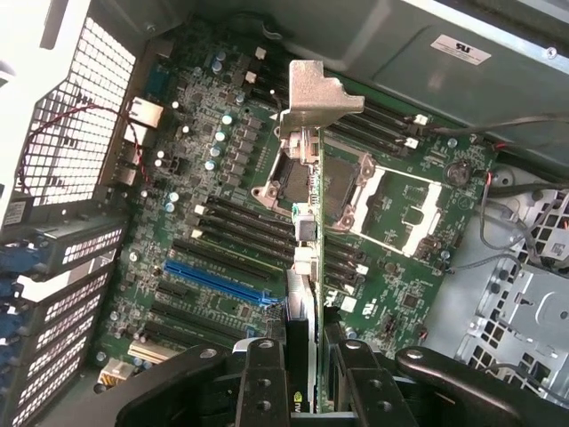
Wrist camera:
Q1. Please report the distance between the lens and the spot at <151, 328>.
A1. It's 31.6 centimeters away.

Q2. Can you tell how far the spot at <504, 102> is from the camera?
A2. About 23.6 centimeters from the camera.

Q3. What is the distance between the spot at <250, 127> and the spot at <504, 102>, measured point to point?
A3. Roughly 19.0 centimeters in a straight line.

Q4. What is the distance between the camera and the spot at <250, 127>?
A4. 29.9 centimeters.

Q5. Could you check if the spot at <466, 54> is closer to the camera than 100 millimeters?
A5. no

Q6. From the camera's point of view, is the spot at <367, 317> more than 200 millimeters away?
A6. yes

